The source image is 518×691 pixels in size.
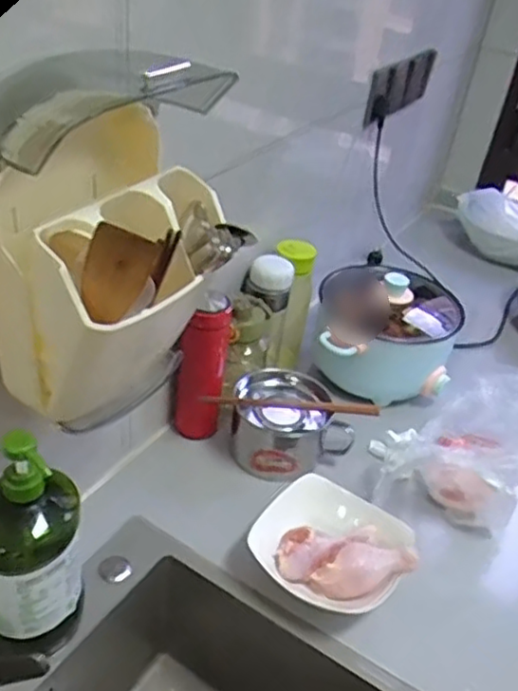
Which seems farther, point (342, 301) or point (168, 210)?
point (342, 301)

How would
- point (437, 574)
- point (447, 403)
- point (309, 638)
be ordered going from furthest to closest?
point (447, 403) > point (437, 574) > point (309, 638)

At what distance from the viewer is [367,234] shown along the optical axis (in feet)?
4.704

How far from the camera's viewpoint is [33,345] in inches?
23.33

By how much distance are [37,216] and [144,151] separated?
0.127 m

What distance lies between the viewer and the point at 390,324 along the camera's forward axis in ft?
3.617

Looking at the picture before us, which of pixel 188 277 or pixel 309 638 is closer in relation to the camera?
pixel 188 277

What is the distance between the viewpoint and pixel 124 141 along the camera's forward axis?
677 millimetres

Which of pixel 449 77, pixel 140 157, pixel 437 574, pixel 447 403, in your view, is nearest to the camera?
pixel 140 157

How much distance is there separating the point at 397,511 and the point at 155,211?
0.517 metres

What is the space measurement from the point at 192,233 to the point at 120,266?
13.2 centimetres

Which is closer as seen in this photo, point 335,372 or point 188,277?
point 188,277

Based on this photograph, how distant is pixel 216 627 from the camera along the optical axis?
2.728 feet

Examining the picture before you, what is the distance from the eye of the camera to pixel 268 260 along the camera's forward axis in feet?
3.413

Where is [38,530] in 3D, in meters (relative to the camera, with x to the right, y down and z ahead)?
(-0.209, 0.175, 0.625)

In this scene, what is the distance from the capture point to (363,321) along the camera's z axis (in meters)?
1.100

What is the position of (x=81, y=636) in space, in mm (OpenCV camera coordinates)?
(-203, 332, 747)

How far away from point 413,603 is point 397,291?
50.0cm

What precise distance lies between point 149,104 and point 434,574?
0.652 m

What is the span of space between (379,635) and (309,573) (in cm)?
11.9

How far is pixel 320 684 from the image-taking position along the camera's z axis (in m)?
0.760

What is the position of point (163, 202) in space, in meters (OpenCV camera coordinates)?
(-0.085, -0.127, 0.610)

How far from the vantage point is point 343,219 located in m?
1.456
